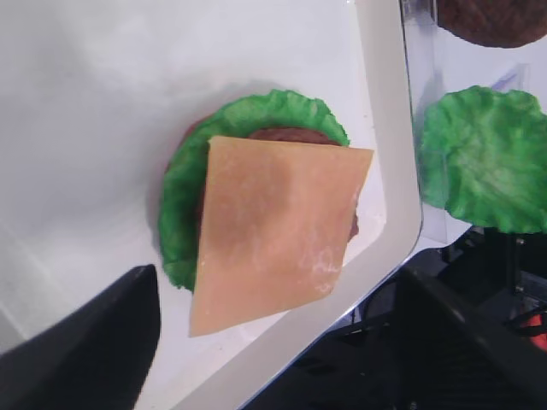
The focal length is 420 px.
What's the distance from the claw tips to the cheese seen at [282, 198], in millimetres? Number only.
63
